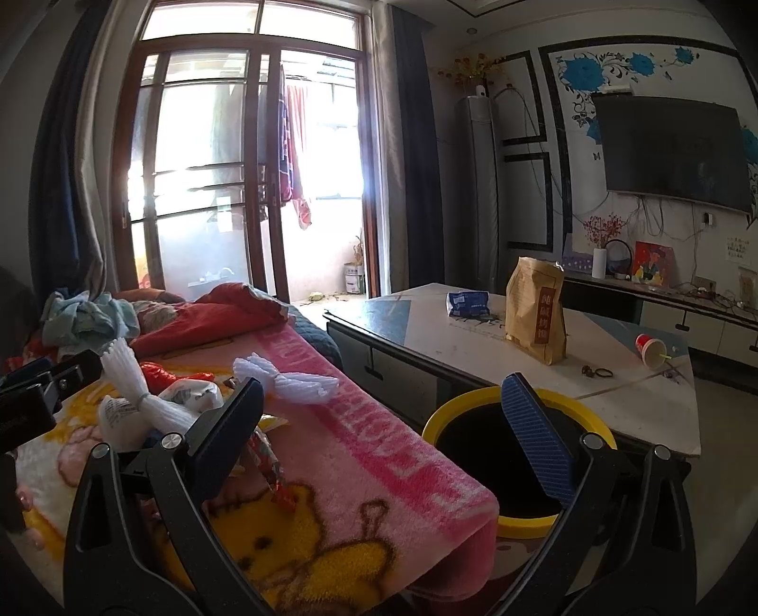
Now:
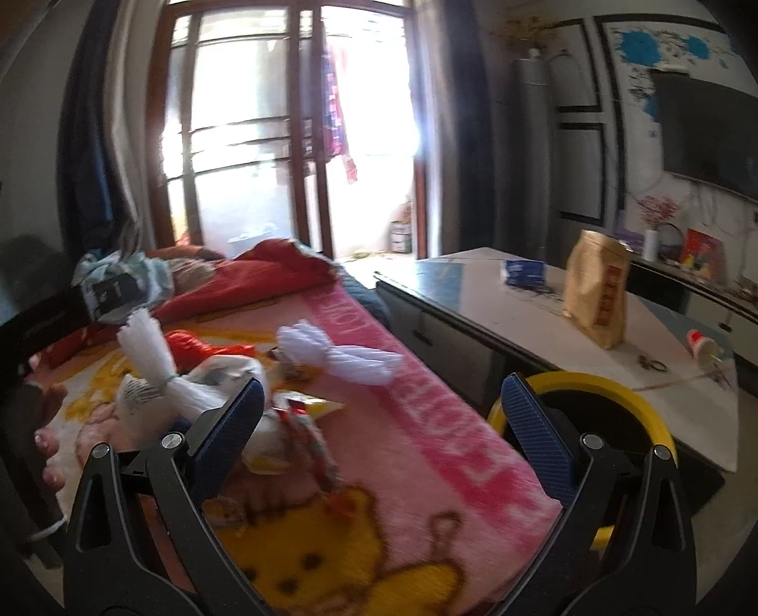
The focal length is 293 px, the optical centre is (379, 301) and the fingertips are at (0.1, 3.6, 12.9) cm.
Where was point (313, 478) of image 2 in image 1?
[263, 478]
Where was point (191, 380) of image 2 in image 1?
[161, 398]
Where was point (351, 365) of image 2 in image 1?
[294, 387]
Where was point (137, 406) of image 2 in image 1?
[117, 420]
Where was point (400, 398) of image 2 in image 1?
[337, 415]
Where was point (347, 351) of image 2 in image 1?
[292, 377]
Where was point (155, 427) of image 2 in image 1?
[131, 439]
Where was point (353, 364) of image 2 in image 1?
[296, 386]
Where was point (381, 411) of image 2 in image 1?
[320, 425]
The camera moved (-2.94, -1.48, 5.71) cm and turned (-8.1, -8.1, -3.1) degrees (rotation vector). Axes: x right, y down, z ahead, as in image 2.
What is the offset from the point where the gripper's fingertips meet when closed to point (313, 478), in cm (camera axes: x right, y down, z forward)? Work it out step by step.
In image 1: (263, 478)
Lens distortion: too large to triangulate
Estimated depth ≈ 18.1 cm
Right of the camera ≈ -4.7 cm
Down from the camera ≈ 12.9 cm
Offset = (right, down, depth) - fingertips = (-4.7, 12.9, 18.1) - (0.1, 3.6, 12.9) = (-4.8, 9.3, 5.2) cm
Between the fingers? no
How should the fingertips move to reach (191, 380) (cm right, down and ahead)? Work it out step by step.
In image 1: (161, 398)
Lens distortion: too large to triangulate
Estimated depth ≈ 22.2 cm
Right of the camera ≈ -17.3 cm
Down from the camera ≈ 7.3 cm
Offset = (right, down, depth) - fingertips = (-17.3, 7.3, 22.2) - (0.1, 3.6, 12.9) = (-17.4, 3.7, 9.3) cm
Between the fingers? no
